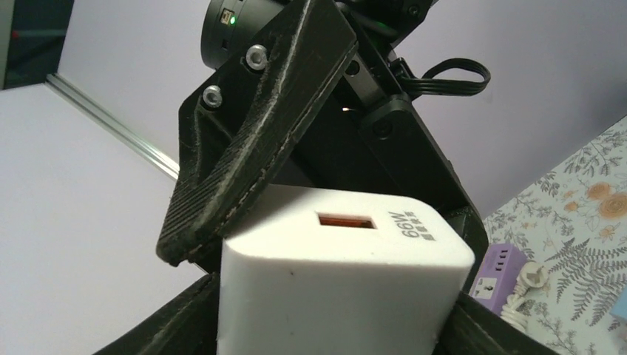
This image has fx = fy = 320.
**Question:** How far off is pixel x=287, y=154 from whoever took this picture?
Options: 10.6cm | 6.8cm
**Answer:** 6.8cm

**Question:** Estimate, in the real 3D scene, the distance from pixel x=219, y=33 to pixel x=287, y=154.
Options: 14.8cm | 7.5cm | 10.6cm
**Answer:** 14.8cm

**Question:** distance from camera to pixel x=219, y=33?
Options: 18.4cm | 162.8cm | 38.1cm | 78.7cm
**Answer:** 18.4cm

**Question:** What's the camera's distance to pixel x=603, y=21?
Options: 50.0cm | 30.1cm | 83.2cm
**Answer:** 50.0cm

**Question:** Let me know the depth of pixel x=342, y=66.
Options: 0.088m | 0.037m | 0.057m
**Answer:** 0.088m

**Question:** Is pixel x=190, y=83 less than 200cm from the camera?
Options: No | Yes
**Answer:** Yes

